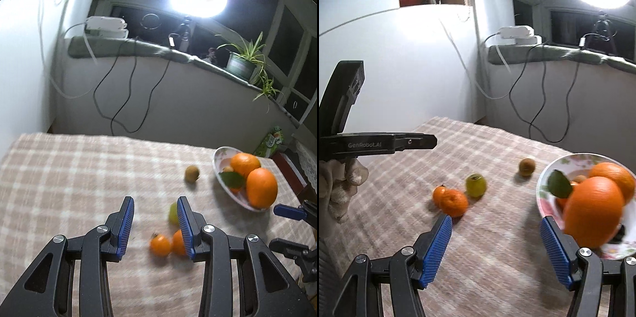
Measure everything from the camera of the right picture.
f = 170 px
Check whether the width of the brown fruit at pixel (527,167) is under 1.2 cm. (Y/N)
N
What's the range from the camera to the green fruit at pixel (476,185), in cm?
approx. 24.2 cm
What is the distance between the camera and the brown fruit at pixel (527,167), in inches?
approx. 10.5 in
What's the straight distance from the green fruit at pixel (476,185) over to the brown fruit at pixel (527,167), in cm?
approx. 8.6 cm
